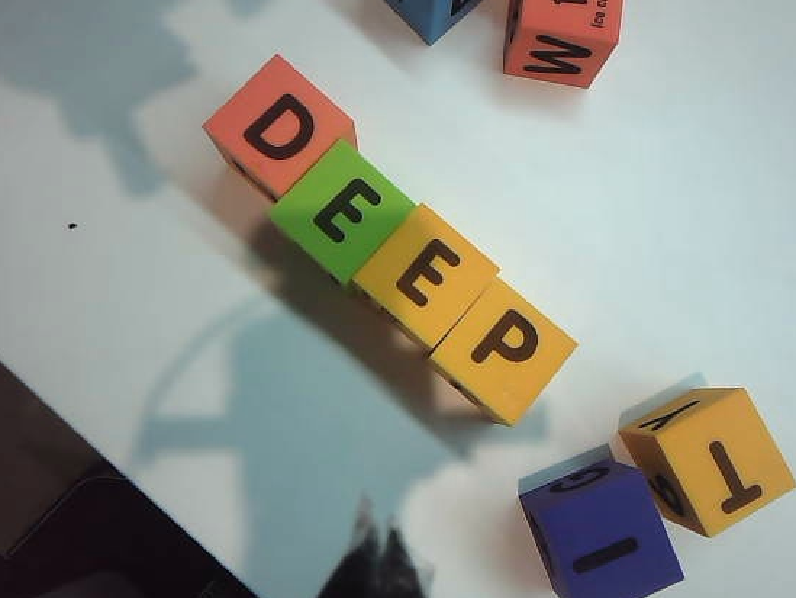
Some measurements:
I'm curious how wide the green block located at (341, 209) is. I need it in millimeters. 48 mm.
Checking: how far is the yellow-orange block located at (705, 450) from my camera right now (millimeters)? 305 mm.
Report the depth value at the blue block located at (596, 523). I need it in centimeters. 29.5 cm.
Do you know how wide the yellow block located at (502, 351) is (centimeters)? 4.9 cm.
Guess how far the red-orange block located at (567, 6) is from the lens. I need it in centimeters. 33.3 cm.
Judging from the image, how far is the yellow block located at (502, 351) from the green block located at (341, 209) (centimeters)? 10.0 cm.
